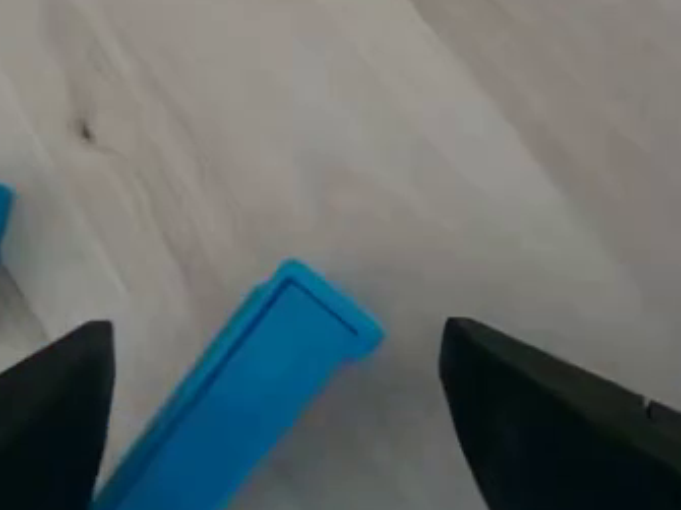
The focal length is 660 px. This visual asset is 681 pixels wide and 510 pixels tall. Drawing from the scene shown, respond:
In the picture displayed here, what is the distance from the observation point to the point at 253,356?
0.087 metres

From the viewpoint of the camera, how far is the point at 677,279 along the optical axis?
0.118 metres

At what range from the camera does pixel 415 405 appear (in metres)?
0.120

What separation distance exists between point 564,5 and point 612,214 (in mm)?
37

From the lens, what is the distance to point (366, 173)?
0.122 m

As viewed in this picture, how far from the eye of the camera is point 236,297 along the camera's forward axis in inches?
4.84

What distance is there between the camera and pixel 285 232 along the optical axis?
0.123m

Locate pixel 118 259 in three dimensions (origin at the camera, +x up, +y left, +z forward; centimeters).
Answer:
(-0.1, 4.4, 12.5)

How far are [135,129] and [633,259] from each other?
92 millimetres

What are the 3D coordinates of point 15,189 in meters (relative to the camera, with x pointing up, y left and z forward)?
(0.013, 0.067, 0.127)

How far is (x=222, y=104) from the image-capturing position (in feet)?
0.409

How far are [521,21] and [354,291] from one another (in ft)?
0.183

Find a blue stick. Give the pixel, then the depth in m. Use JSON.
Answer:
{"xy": [228, 413], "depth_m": 0.088}

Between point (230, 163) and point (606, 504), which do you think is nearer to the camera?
point (606, 504)

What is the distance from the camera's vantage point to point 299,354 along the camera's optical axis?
8.7 centimetres

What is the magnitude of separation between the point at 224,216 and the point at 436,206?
0.126 feet

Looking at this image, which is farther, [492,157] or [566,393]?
[492,157]
